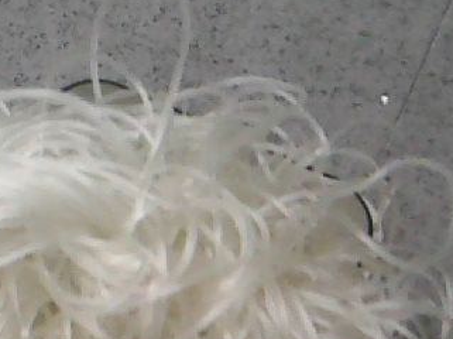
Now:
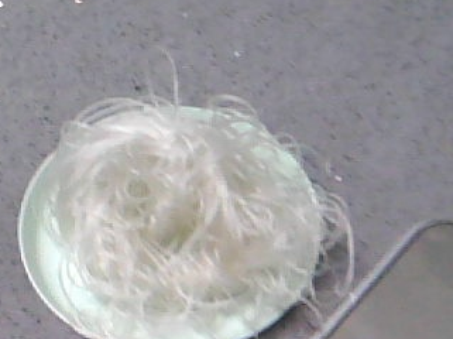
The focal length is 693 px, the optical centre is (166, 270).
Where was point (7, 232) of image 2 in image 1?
out of view
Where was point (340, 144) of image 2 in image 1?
out of view
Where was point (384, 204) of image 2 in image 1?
[32, 76]
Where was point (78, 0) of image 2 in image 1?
out of view
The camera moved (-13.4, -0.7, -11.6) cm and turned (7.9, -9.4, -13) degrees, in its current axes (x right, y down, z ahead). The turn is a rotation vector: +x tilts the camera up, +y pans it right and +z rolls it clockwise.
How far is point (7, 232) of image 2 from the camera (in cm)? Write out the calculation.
In image 1: out of view, so can't triangulate
Depth by eye ≈ 44.3 cm
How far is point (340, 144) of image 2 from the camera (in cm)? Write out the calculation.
In image 1: out of view, so can't triangulate
Depth by eye ≈ 48.2 cm
